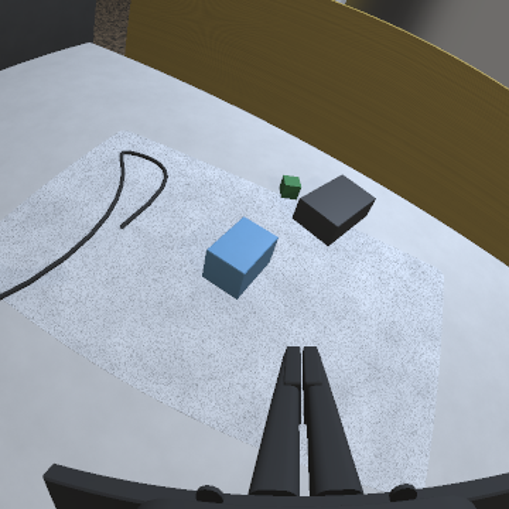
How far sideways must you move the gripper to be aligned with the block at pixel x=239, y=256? Should be 0.064 m left.
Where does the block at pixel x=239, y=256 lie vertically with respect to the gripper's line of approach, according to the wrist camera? Offset is 0.006 m up.
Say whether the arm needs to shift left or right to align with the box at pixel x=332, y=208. My answer: right.
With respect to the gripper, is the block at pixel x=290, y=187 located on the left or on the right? Easy: left.
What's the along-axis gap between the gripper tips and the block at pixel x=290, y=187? Something like 0.433 m.
